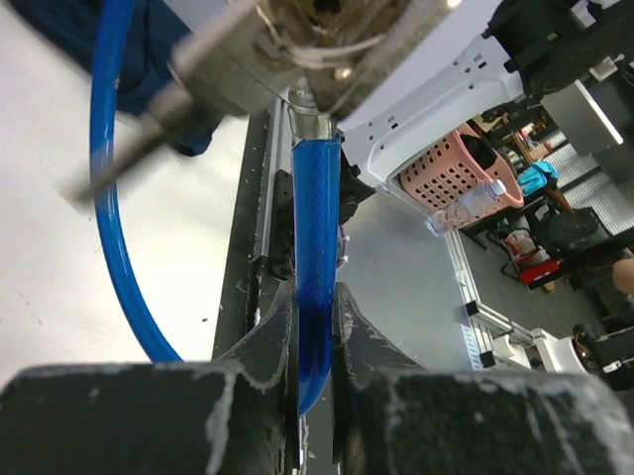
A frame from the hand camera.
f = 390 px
**camera to the spot at pixel <50, 292> distance pls
Report lengths in metres. Use a full sentence.**
In this image, the depth of the spot at pixel <50, 292> is roughly 0.315m.

**Which of the spot at pixel <553, 447> and the spot at pixel <222, 278> is at the greater distance from the camera? Use a full sentence.**
Seen from the camera, of the spot at pixel <553, 447> and the spot at pixel <222, 278> the further one is the spot at pixel <222, 278>.

**What distance is the spot at pixel <74, 44> from the camera at? Report lengths in metres. Use a full sentence.**
The spot at pixel <74, 44> appears at a camera distance of 0.443m.

